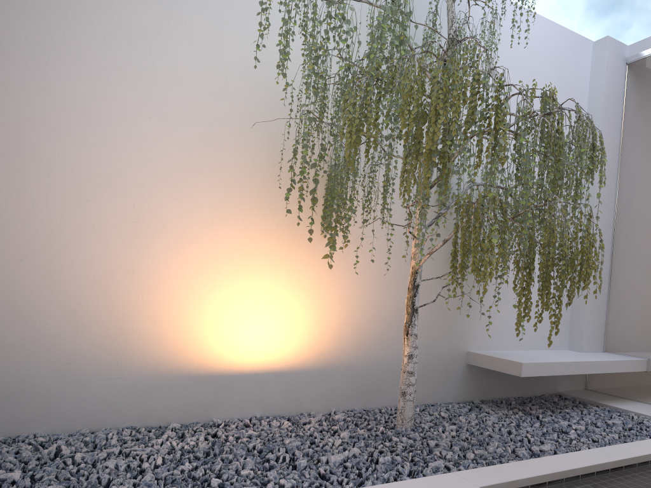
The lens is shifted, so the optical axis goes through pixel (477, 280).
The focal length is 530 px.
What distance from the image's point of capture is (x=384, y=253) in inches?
154

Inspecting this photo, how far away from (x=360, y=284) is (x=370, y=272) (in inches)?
4.8

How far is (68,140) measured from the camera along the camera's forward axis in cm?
282

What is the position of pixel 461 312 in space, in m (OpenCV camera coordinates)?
(-0.11, 0.27, 4.33)

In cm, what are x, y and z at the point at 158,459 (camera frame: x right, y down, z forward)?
(-146, 84, 249)

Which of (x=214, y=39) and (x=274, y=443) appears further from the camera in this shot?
(x=214, y=39)

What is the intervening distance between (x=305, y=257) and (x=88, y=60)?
157 centimetres

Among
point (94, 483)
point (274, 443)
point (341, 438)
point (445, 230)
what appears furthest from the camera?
point (445, 230)

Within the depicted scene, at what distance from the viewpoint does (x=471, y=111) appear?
7.76 feet

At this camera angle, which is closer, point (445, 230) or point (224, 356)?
point (224, 356)

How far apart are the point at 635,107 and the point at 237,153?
352cm

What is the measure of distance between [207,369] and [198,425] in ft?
1.09

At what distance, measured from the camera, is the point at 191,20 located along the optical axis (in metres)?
3.14

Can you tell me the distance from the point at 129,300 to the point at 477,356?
2.39 metres

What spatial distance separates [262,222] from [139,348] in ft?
3.29

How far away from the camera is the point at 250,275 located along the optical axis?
337cm

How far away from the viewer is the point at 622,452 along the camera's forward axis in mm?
3077

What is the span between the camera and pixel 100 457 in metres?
2.48

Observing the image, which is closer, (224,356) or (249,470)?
(249,470)

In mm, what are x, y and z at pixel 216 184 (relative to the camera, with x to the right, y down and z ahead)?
(-1586, -580, 3245)

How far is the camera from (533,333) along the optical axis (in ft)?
15.7

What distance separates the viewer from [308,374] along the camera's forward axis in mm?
3607

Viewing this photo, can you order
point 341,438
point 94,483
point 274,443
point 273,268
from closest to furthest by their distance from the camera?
point 94,483, point 274,443, point 341,438, point 273,268
